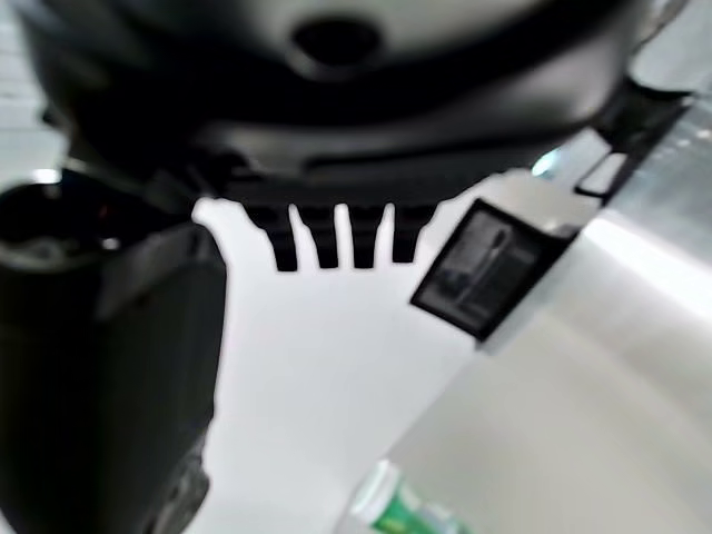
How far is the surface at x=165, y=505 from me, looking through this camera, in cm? roughly 8.1 cm
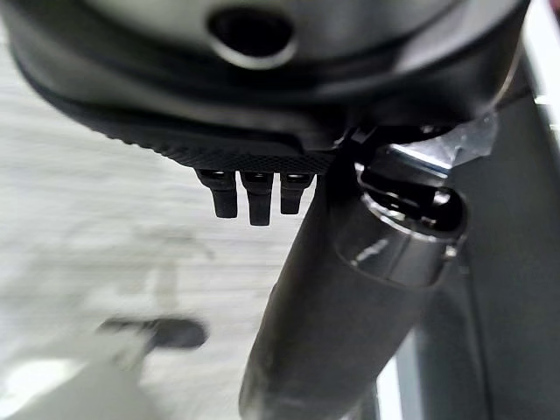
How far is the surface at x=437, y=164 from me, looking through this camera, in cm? roughly 6.4 cm
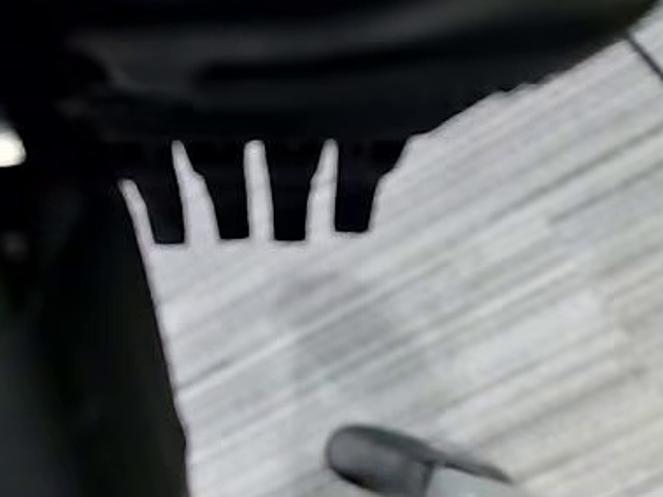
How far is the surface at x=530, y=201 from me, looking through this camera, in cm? roughly 62.6 cm
